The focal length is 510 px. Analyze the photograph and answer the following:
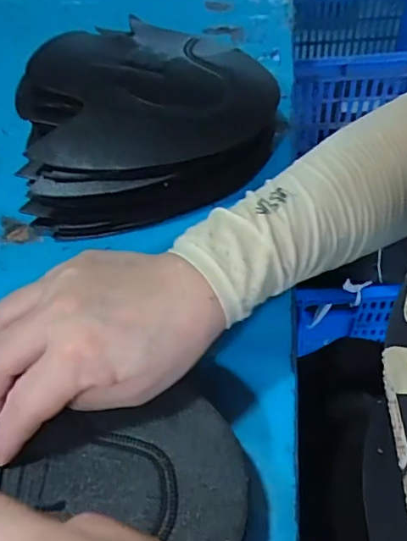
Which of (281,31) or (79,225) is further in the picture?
(281,31)

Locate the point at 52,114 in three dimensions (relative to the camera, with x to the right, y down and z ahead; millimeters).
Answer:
(-111, -115, 382)

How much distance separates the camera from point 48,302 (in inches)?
9.70

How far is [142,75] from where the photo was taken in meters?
0.40

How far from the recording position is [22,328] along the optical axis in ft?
0.80

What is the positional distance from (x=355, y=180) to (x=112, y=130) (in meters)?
0.18

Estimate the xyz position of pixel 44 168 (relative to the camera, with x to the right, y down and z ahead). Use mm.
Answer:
(-112, -72, 364)

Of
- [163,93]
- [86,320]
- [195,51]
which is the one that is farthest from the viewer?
[195,51]

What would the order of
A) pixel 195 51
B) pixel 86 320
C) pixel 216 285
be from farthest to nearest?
1. pixel 195 51
2. pixel 216 285
3. pixel 86 320

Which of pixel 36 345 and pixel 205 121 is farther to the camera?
pixel 205 121

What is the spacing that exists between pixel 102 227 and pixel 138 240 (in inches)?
1.16

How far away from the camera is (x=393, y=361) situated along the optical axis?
20.9 centimetres

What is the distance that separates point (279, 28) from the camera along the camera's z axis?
1.856 feet

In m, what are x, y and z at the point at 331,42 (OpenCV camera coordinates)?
(0.270, -0.481, 1.075)

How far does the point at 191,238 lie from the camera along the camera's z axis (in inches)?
10.61

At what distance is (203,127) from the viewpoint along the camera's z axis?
385mm

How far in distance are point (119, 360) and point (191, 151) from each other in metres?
0.19

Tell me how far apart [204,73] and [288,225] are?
0.20 metres

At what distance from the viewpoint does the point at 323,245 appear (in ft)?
0.94

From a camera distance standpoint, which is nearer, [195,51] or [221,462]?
[221,462]

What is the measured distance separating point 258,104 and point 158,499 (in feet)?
0.98

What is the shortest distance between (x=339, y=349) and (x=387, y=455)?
21.7 cm

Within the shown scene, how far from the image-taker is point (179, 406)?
26.7cm
